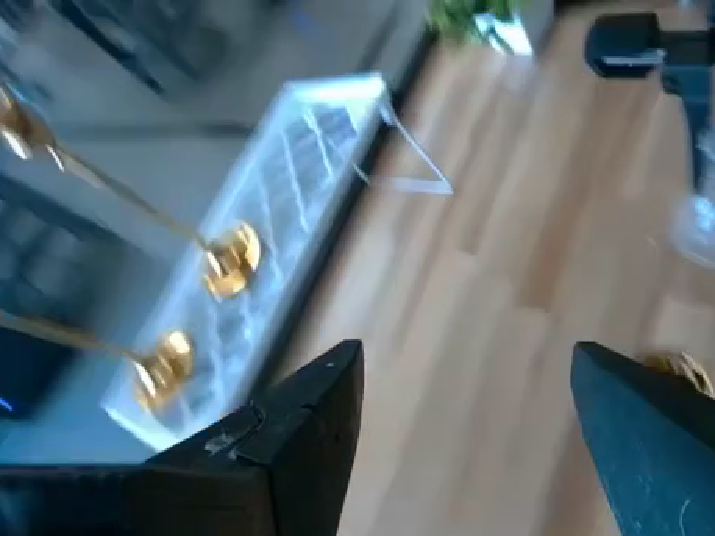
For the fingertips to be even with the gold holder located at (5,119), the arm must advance 231 mm.
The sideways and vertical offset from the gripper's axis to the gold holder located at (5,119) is 272 mm to the left and 46 mm up.
